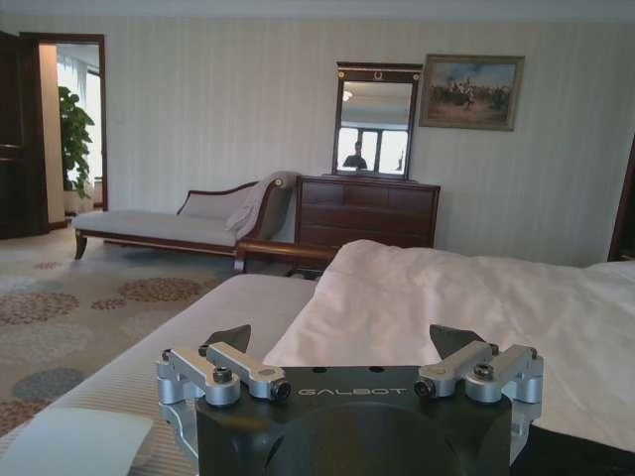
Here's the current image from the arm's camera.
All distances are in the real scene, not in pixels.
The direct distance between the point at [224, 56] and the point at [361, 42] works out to 1.26 metres.
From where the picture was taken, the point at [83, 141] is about 4.85 metres away.
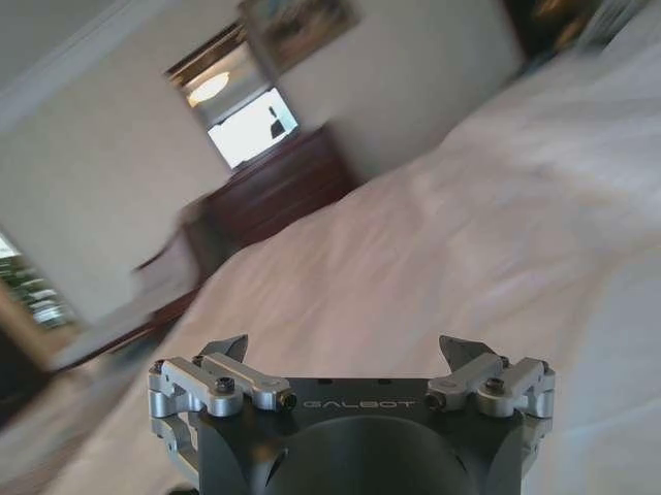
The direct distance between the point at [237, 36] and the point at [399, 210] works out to 2.76 metres.
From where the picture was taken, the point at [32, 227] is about 3.83 metres away.
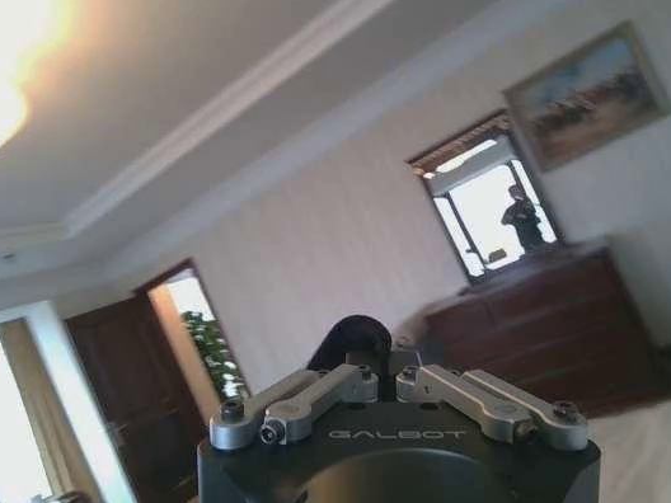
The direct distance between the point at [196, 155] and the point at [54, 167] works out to 0.84 metres.
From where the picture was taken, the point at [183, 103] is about 2.88 metres away.
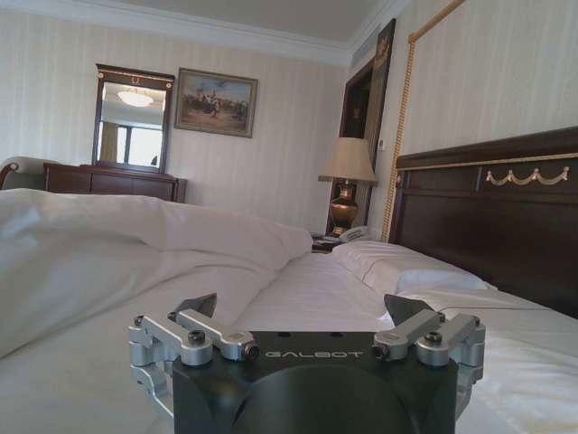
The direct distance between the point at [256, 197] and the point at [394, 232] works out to 1.95 metres.
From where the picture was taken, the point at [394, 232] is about 2.08 metres away.
